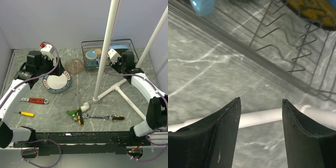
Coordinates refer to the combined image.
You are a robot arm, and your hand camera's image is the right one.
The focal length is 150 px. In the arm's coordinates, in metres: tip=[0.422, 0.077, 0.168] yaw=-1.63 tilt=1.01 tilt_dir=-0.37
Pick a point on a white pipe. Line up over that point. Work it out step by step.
White pipe: at (262, 117)
Spot straight below the gripper: (228, 98)
Offset right in the image ≈ 0.063 m
Offset up in the image ≈ -0.037 m
Image right, in the arm's axes = (cos(yaw), sin(yaw)) = (cos(-1.63), sin(-1.63)) = (-0.059, -0.998)
Image up, in the arm's axes = (-sin(yaw), cos(yaw)) = (0.998, -0.059)
Move = offset right × image right + offset up × image up = 0.063 × (-0.059, -0.998) + (-0.037) × (0.998, -0.059) = (-0.041, -0.061) m
Target = tip + move = (0.422, 0.077) + (-0.041, -0.061) = (0.381, 0.016) m
Length of the move = √((-0.041)² + (-0.061)²) = 0.073 m
Lined up before moving (within 0.02 m)? 0.073 ≥ 0.02, so no
